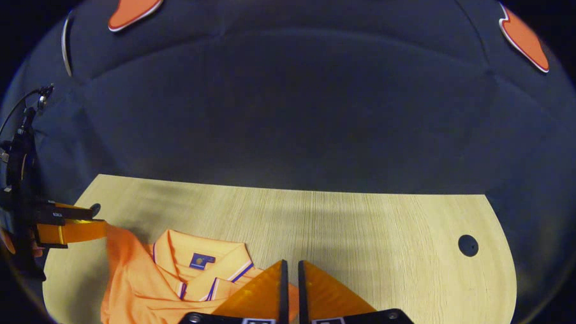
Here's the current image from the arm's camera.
1. Which of the spot at pixel (340,80) or the spot at pixel (254,112) is the shorter distance from the camera?
The spot at pixel (340,80)
2. How much distance separates the camera from the spot at pixel (203,128)? In mm, please.
~295 millimeters
3. Looking from the camera, how much further away is the spot at pixel (431,175) than the spot at pixel (259,24)? In mm, please.
~118 millimeters
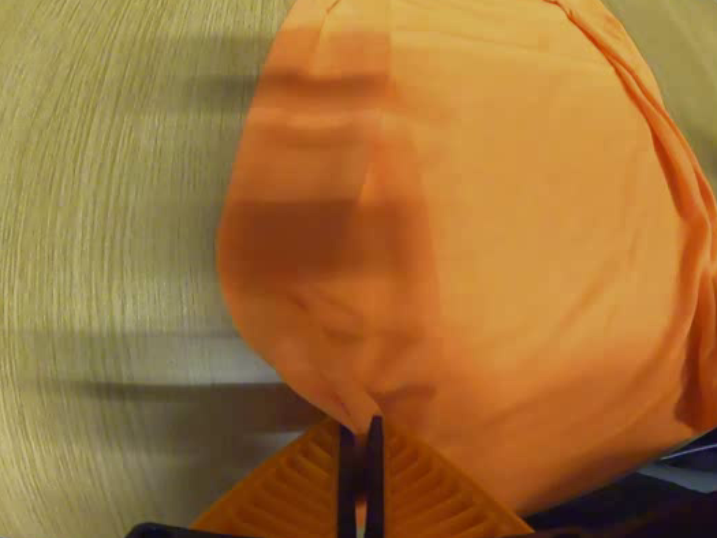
4. Which of the spot at pixel (561,11) or the spot at pixel (533,383) is the shorter distance from the camera?
The spot at pixel (533,383)
5. How much distance separates the camera from the spot at pixel (474,343)? In mm, please.
~197 millimeters
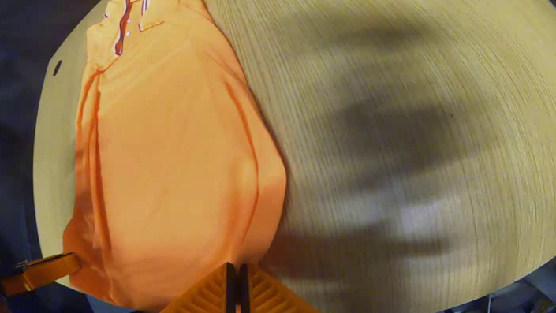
6. Which of the spot at pixel (159,35) or the spot at pixel (357,158) is the shorter distance from the camera?
The spot at pixel (357,158)
7. How much distance separates the camera from the spot at pixel (260,198)? In mm, please.
~164 millimeters
